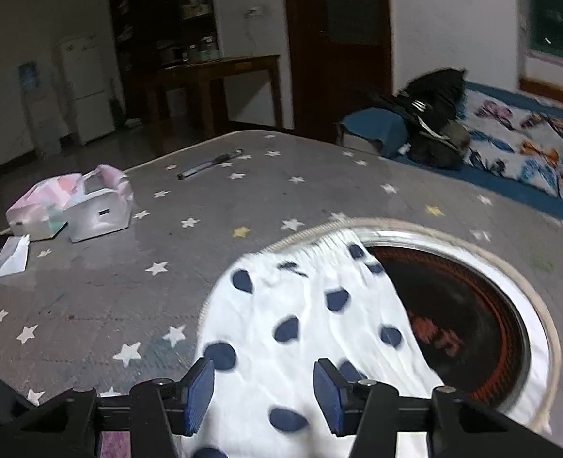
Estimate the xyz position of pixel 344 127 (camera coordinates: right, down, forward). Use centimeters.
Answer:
(27.4, -44.4, 151.5)

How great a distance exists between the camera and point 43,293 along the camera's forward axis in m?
0.344

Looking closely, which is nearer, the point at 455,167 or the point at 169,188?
the point at 169,188

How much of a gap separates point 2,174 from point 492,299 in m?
4.840

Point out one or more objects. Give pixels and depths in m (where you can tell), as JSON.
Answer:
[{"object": "round black hob", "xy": [466, 312], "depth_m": 0.294}, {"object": "grey starred table", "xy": [94, 292], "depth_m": 0.340}, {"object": "spotted cloth", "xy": [311, 331]}]

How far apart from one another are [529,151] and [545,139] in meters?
0.121

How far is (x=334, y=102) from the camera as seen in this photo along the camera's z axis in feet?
8.446

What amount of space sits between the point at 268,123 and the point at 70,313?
2.923m

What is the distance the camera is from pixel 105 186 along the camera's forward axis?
1.484ft

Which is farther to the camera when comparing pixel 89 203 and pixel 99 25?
pixel 99 25

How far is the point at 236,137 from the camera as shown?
2.630 feet

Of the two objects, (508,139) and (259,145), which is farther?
(508,139)

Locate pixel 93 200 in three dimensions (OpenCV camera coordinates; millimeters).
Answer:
(-240, -43, 423)

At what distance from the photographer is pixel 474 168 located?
1.488 metres

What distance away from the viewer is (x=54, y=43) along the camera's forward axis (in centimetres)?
335.1

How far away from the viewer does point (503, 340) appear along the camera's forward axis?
10.24 inches

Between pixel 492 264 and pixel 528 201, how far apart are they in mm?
1173

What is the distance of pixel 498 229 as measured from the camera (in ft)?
1.349
